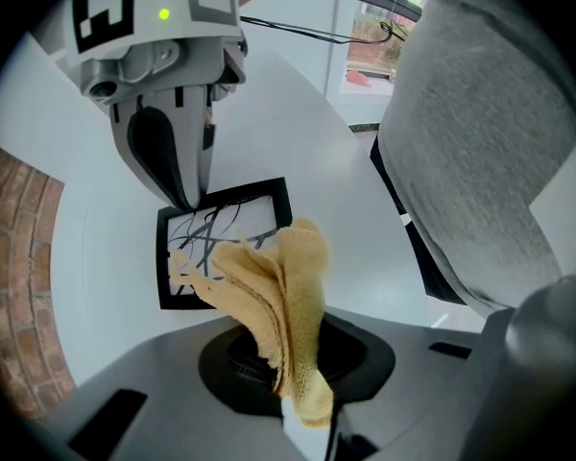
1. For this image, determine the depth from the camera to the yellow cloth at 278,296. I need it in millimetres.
About 75 millimetres.
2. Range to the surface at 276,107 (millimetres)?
About 179 millimetres.
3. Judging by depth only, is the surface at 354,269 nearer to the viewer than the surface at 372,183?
Yes.
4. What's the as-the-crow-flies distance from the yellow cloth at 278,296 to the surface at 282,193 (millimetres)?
About 95 millimetres.
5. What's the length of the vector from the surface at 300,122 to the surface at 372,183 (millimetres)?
About 122 millimetres.
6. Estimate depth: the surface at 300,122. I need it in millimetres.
About 167 millimetres.
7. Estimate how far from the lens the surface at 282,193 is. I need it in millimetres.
About 137 millimetres.
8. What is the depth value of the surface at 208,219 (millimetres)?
About 134 millimetres.
